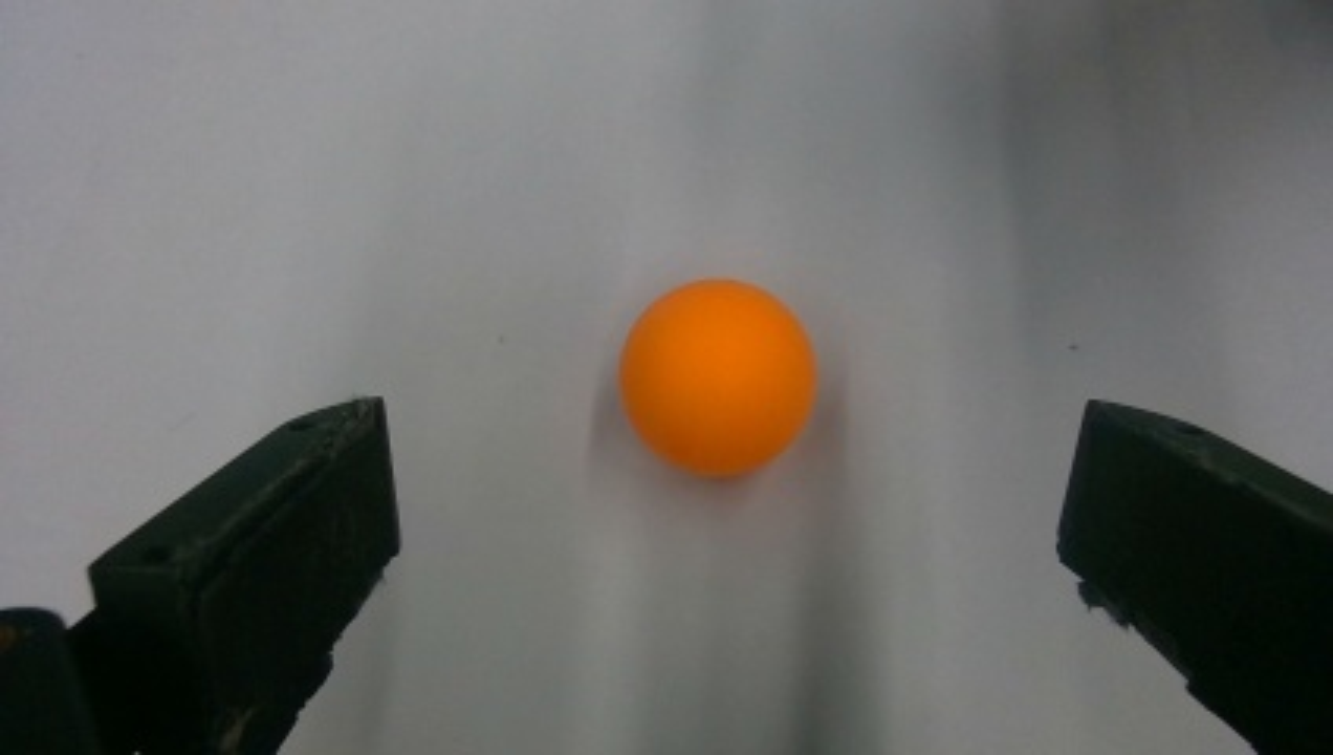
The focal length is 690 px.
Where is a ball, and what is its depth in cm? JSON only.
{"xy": [718, 379], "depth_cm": 12.7}
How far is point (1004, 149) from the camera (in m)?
0.175
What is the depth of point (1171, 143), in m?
0.170
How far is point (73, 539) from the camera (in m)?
0.173
